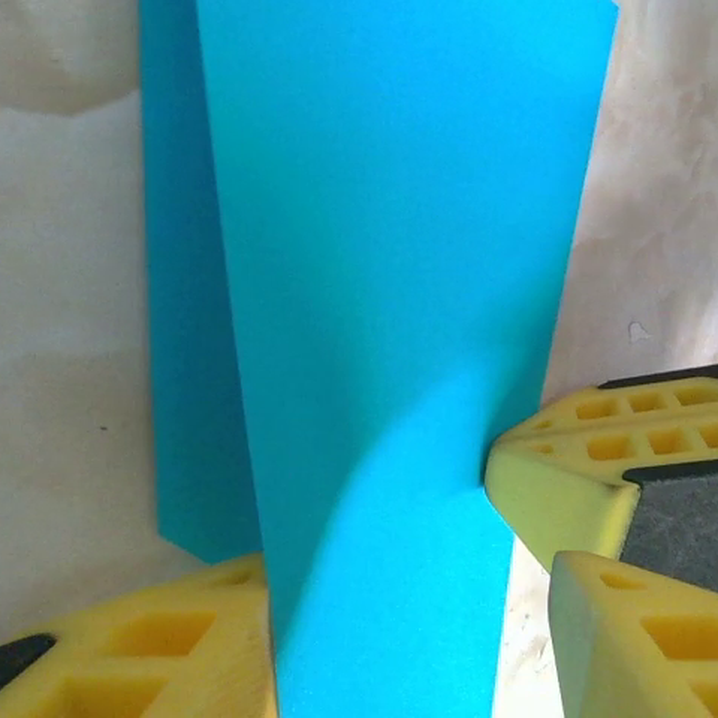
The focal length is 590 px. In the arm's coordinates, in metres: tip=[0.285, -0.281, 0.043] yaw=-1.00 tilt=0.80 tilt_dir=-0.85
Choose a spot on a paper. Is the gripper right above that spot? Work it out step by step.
Paper: at (403, 299)
Spot straight below the gripper: (335, 517)
Gap right in the picture ≈ 0.019 m
Gap up in the picture ≈ 0.038 m
Picture right, in the arm's axes = (cos(yaw), sin(yaw)) = (cos(-1.00), sin(-1.00)) = (0.540, -0.841)
Picture up, in the arm's axes = (-sin(yaw), cos(yaw)) = (0.841, 0.540)
Move = gap right × picture right + gap up × picture up = 0.019 × (0.540, -0.841) + 0.038 × (0.841, 0.540) = (0.042, 0.005) m
Goal = tip + move = (0.285, -0.281) + (0.042, 0.005) = (0.327, -0.276) m
Distance to move = √(0.042² + 0.005²) = 0.042 m
Lined up (within 0.02 m)? 0.042 ≥ 0.02, so no
